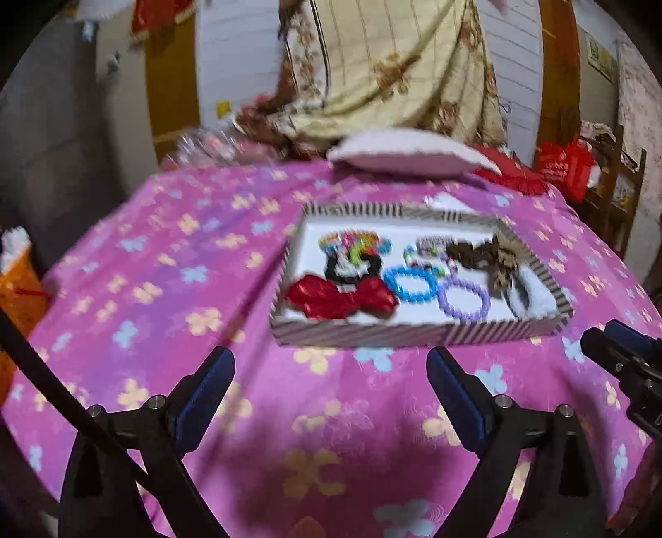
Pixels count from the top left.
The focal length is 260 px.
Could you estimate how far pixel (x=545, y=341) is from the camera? 21.1 cm from the camera.
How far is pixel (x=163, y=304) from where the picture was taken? 26.4 cm, roughly.
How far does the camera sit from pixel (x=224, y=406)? I'd estimate 17.5 cm.
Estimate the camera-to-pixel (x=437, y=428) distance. It's roughly 16.0 cm from the lens.
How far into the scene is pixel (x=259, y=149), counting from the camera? It's roughly 78.9 cm from the lens.
